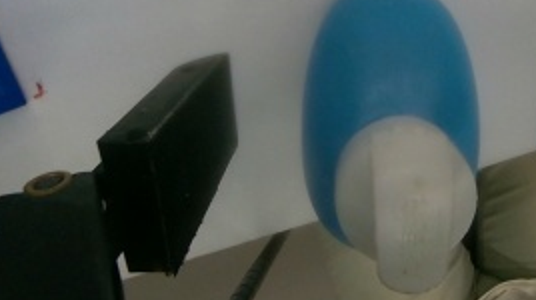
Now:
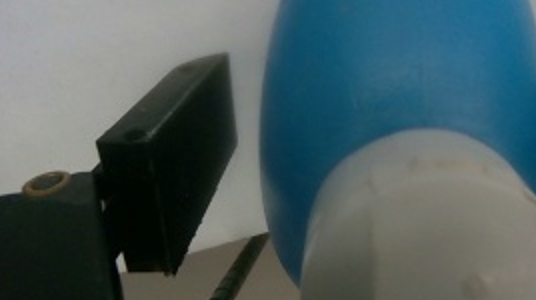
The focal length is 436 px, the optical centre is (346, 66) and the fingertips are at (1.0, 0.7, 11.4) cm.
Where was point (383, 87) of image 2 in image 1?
[377, 94]
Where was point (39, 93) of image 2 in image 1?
[93, 113]
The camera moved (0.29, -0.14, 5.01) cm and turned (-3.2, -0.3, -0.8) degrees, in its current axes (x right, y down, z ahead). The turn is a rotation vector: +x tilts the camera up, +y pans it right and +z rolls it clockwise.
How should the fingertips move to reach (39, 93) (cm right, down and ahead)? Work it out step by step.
In image 1: (93, 113)
Lens distortion: small
With the camera's turn undone = (93, 113) rotated by (3.2, 0.3, 0.8) degrees = (97, 85)
Shift in x = 97 - 39 = 58 px
Pixels from centre = 97 - 346 = -249 px
Depth = (focal length * move right - pixels from centre * move ahead) / shift = (436 * 0.29 - (-249) * 5.01) / 58 = (126.44 - (-1247.49)) / 58 = 1373.93 / 58 = 23.7 cm
Right of the camera ≈ -16.9 cm
Down from the camera ≈ 1.5 cm
Offset = (right, down, depth) - fingertips = (-16.9, 1.5, 23.7) - (1.0, 0.7, 11.4) = (-17.9, 0.8, 12.3) cm
Between the fingers? no
